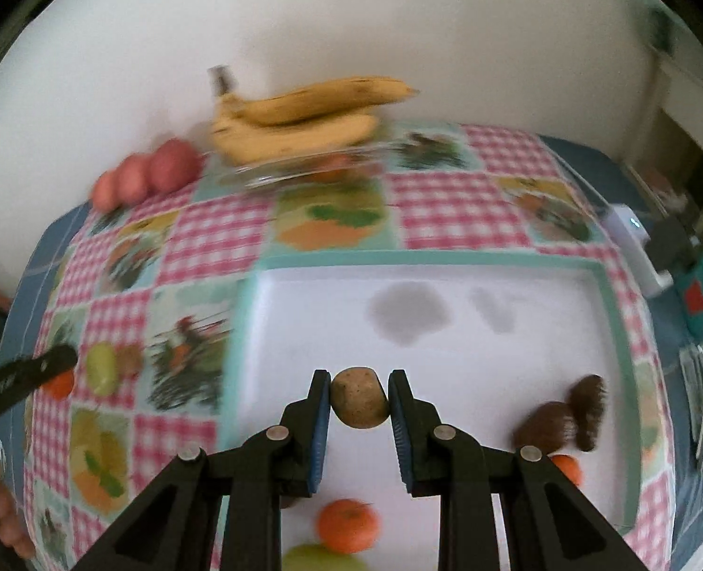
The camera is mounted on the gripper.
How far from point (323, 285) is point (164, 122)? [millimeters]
Around 401 mm.
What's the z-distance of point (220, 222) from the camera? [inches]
11.3 in from the camera.
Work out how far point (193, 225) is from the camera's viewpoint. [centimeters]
The depth is 29.3 cm.
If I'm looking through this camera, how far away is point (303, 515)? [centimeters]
Looks like 14.2 cm.
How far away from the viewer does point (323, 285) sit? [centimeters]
Maybe 22.7 cm.
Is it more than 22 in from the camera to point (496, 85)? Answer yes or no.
No.
